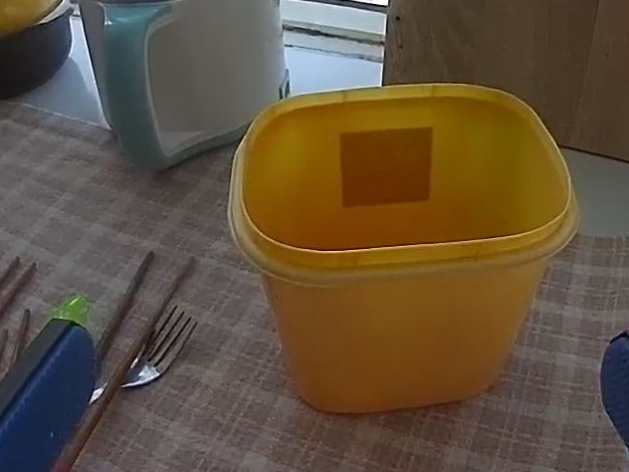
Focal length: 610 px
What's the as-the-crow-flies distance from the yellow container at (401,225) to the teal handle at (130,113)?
Just about 0.205 meters.
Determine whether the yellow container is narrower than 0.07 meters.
no
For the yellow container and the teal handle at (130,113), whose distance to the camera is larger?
The teal handle.
